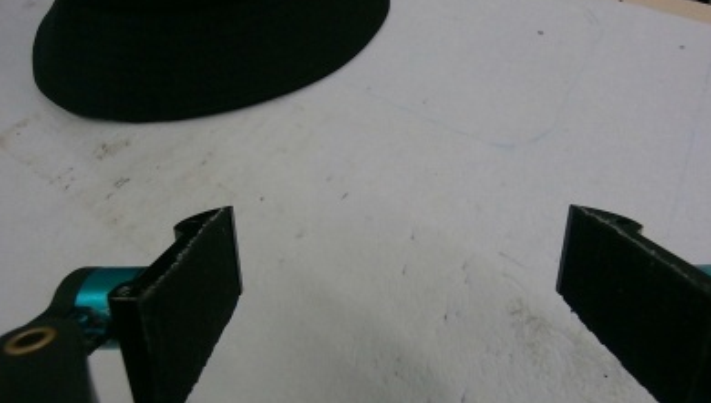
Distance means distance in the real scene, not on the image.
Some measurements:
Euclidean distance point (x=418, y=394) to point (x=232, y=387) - 7.5 centimetres.
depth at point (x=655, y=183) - 20.9 centimetres.
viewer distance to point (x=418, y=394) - 15.5 centimetres.
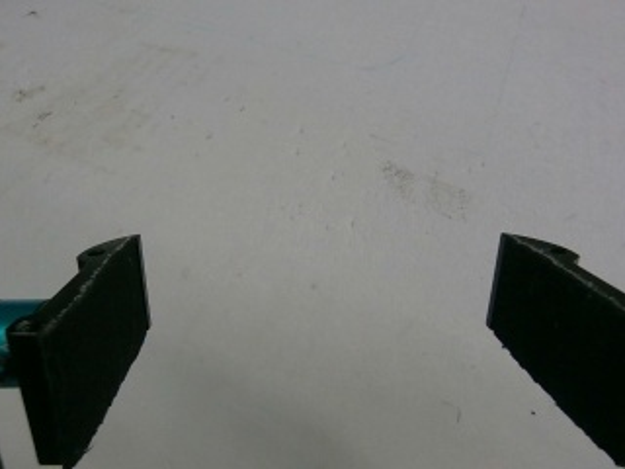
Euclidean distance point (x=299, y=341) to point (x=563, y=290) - 11.8 centimetres.
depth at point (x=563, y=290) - 8.3 centimetres.
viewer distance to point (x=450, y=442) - 16.4 centimetres.
